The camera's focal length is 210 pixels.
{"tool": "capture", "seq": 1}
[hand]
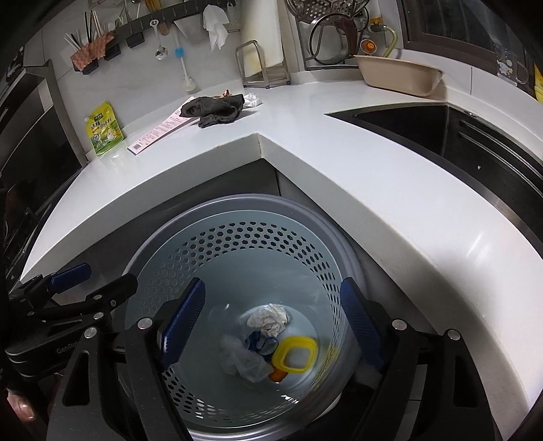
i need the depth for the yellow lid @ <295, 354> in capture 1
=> 32.2cm
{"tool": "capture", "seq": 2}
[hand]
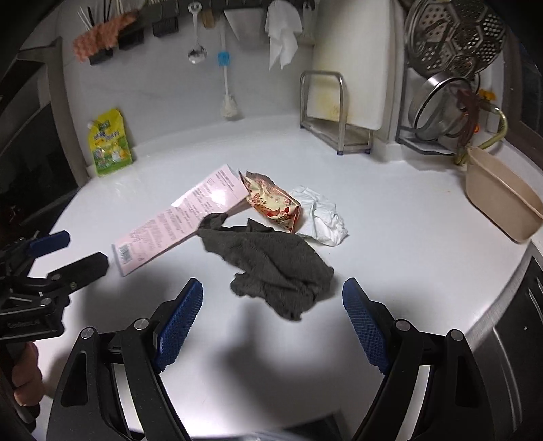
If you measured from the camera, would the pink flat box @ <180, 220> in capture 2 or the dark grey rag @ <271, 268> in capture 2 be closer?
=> the dark grey rag
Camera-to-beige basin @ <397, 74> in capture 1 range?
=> 30.2cm
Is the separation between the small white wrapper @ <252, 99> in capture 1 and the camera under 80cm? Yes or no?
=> yes
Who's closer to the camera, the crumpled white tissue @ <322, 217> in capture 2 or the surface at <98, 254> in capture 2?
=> the surface at <98, 254> in capture 2
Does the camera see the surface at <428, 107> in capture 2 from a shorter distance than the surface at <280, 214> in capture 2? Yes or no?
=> no
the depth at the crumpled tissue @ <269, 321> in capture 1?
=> 35.0cm
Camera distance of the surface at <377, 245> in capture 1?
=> 11.7cm
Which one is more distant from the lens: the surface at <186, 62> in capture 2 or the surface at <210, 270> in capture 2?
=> the surface at <186, 62> in capture 2
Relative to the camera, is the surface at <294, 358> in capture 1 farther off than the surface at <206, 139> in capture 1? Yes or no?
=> yes
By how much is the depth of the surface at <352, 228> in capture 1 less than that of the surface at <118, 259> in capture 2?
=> 6.0cm
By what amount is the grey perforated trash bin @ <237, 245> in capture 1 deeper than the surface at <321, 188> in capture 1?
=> 14.4cm
